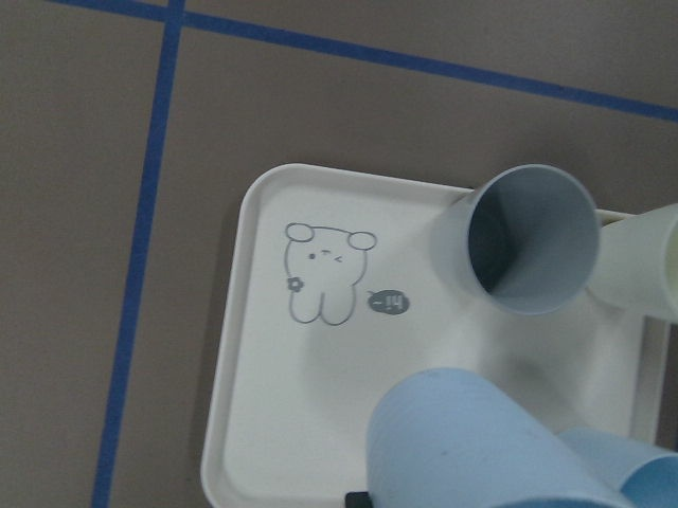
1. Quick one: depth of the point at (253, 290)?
31.1 cm
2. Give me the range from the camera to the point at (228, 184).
31.2 cm
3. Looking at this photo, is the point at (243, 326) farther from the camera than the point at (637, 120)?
no
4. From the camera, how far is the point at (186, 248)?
30.7 cm
